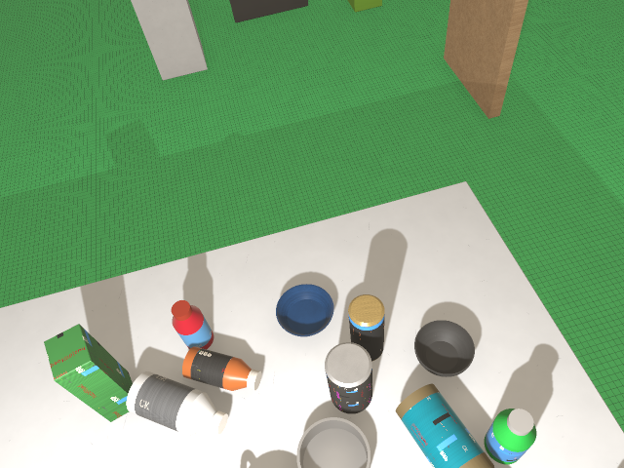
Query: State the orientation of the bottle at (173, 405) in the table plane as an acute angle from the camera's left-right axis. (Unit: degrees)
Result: About 21 deg.
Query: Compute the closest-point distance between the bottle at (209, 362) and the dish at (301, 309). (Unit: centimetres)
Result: About 8 cm.
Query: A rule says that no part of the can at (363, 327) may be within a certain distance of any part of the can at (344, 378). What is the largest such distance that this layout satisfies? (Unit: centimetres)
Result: About 2 cm.
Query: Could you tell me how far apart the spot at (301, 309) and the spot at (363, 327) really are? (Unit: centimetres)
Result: About 19 cm.
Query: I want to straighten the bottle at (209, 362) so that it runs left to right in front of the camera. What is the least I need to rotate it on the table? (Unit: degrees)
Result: About 17 deg.
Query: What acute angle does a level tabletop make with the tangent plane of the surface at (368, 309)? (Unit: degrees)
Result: About 0 deg.
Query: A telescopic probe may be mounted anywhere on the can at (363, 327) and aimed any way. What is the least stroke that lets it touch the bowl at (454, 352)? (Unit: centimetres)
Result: About 5 cm.
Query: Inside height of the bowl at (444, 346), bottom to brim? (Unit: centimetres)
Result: About 3 cm.
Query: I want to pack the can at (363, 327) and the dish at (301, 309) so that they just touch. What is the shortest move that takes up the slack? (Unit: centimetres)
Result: About 4 cm.
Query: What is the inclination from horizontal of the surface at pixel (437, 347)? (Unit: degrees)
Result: About 1 deg.
